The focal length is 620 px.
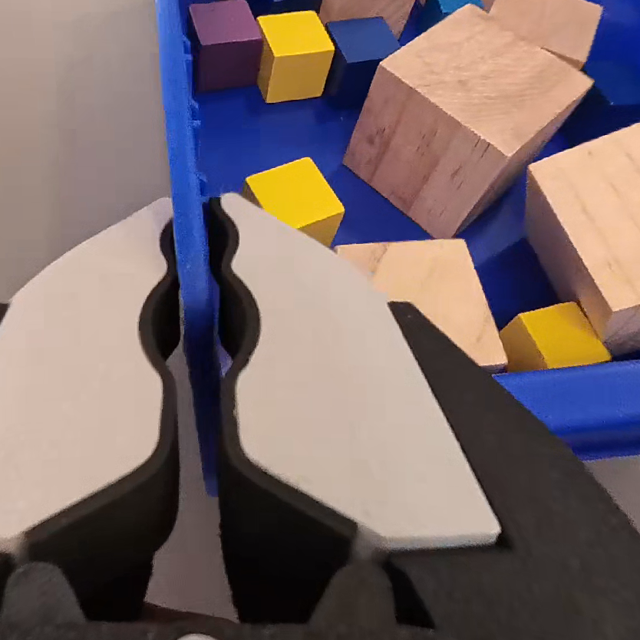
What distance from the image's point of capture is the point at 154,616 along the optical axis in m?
0.19

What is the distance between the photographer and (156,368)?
0.08m

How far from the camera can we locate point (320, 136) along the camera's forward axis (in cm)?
24.8

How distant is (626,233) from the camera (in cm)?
18.8

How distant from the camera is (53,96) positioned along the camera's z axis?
10.62 inches

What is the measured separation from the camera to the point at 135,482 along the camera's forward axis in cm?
6.8

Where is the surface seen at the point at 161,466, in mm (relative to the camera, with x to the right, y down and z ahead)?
(-19, 16, 71)

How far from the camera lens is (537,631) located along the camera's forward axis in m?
0.06

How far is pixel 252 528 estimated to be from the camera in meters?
0.07

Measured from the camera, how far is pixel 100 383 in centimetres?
7.8
